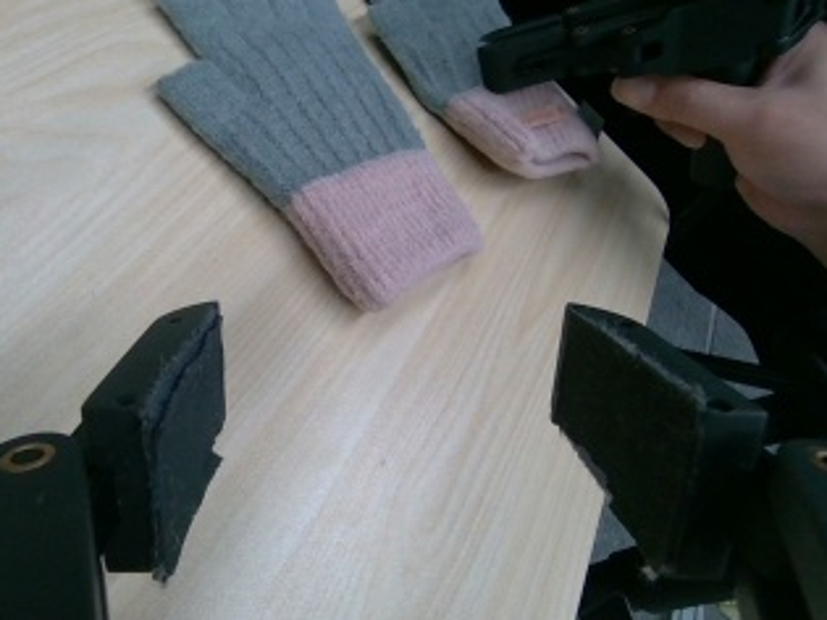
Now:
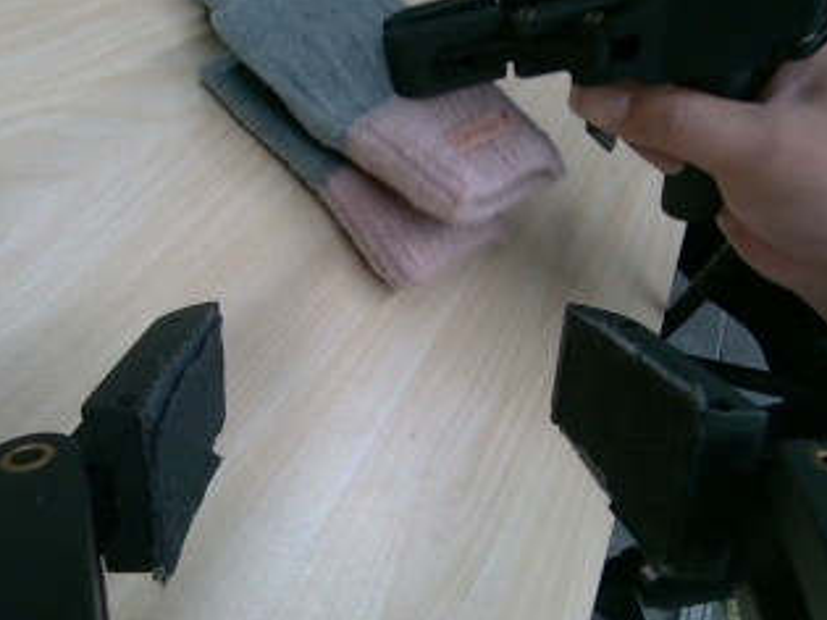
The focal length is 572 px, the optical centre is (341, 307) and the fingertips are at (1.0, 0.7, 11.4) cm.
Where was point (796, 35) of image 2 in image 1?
[774, 37]
